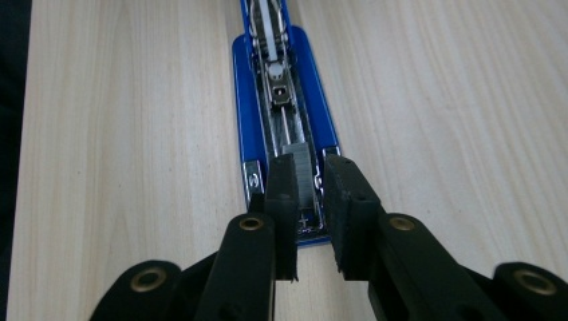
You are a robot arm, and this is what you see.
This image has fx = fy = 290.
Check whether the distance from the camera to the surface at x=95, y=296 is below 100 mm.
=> No
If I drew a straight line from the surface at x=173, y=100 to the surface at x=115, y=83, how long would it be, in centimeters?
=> 4.3 cm
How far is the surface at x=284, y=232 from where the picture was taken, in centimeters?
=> 7.5 cm
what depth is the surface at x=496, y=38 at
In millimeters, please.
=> 187 mm
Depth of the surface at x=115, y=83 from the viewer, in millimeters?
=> 191 mm
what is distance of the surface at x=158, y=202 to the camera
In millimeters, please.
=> 171 mm
